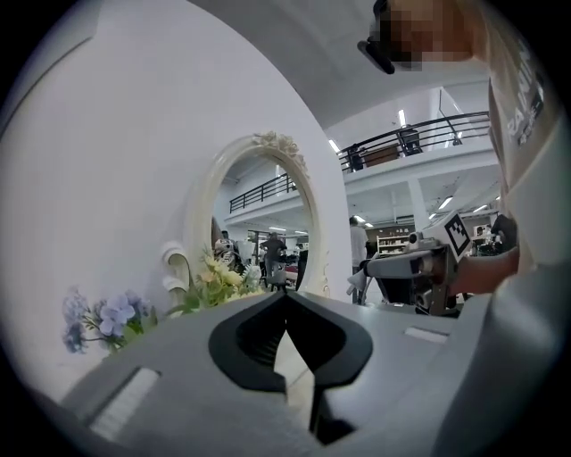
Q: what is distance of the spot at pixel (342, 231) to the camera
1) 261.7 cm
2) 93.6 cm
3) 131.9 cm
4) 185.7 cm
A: 2
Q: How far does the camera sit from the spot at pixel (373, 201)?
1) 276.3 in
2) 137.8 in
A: 2
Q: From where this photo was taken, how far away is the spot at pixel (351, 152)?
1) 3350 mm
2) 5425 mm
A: 1
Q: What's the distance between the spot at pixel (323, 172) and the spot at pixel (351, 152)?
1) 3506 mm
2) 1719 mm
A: 1
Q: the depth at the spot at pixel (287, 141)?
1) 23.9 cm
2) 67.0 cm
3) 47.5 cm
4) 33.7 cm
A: 3
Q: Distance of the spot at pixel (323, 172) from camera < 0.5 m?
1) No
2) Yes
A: 1
